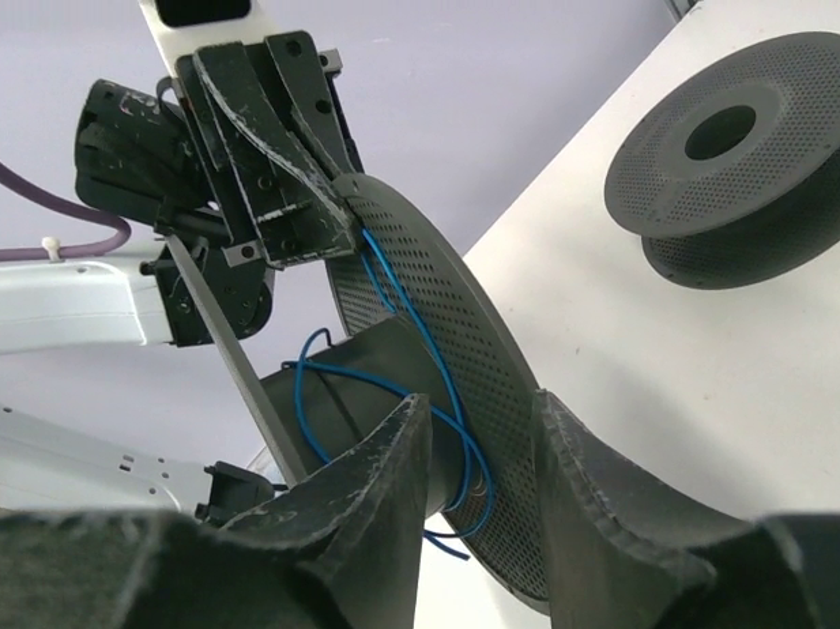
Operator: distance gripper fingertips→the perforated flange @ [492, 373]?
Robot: 46 mm
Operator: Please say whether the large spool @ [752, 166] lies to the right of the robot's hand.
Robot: yes
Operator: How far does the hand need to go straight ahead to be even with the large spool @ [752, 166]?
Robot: 248 mm
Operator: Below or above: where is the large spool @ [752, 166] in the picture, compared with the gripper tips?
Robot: above
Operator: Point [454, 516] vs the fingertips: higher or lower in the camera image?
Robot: lower
